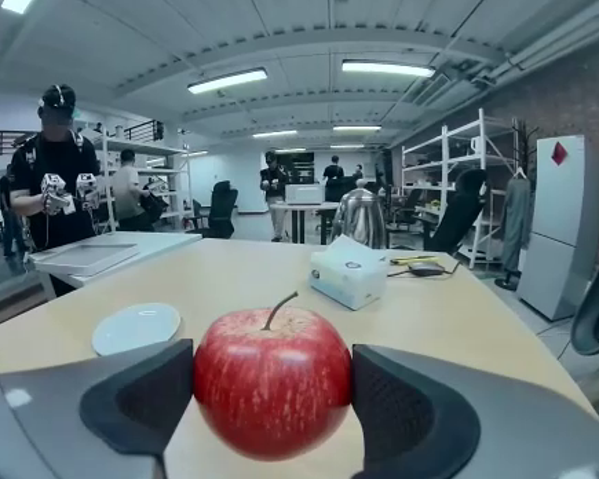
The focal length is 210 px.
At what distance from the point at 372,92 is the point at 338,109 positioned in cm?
98.3

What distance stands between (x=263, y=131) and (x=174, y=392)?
5792 millimetres

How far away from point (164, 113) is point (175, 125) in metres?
0.404

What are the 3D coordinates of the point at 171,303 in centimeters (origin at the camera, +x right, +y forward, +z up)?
(-25.8, 36.6, -13.1)

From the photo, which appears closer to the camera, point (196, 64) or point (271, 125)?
point (196, 64)

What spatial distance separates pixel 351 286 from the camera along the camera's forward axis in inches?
14.08

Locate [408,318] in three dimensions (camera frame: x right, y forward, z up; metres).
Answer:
(0.193, 0.337, -0.136)

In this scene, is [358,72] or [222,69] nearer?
[222,69]

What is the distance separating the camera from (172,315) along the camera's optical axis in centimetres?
30.9

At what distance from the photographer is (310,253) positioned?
68.2 cm

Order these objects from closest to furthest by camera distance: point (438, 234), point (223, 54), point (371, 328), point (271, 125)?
point (371, 328) → point (438, 234) → point (223, 54) → point (271, 125)

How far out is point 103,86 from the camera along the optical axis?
1.974 meters

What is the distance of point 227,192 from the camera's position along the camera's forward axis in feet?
8.889

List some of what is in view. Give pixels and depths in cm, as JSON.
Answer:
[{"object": "apple", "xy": [273, 377], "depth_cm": 6.6}]

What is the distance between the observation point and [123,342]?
23.2 cm

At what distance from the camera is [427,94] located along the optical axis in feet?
9.512

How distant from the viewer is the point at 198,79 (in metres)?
2.648

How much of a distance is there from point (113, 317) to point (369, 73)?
411.8 centimetres
